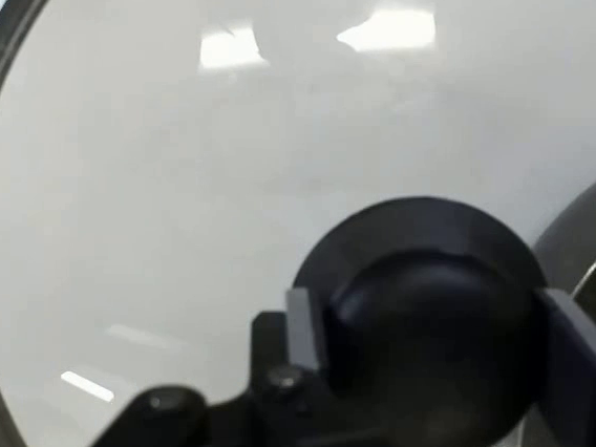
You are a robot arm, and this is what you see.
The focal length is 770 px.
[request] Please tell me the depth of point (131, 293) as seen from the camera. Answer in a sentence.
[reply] Point (131, 293) lies at roughly 39.1 cm from the camera.
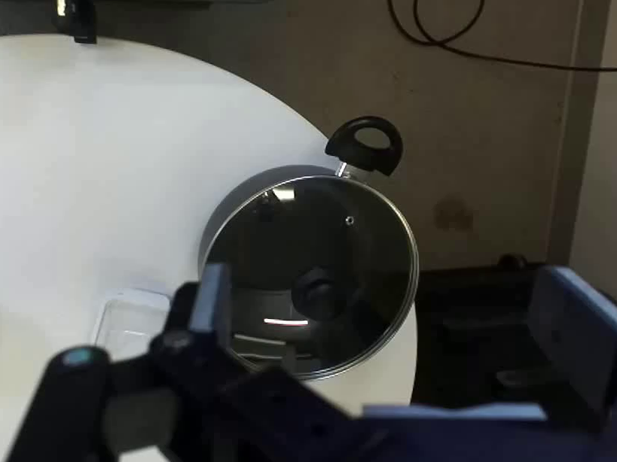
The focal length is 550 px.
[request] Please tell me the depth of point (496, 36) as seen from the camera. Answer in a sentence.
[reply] Point (496, 36) lies at roughly 147.9 cm from the camera.
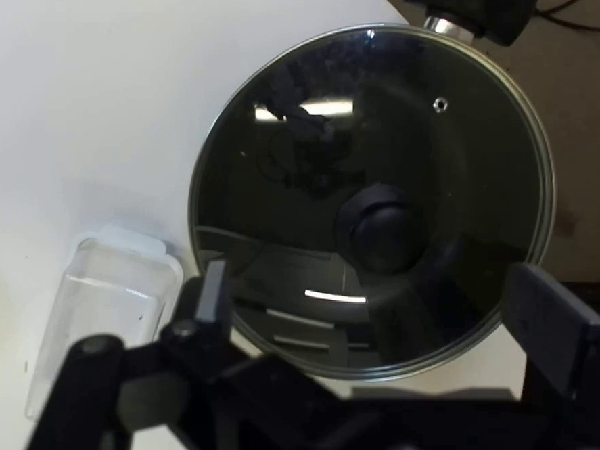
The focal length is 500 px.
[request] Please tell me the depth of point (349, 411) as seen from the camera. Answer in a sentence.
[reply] Point (349, 411) lies at roughly 8.5 cm from the camera.
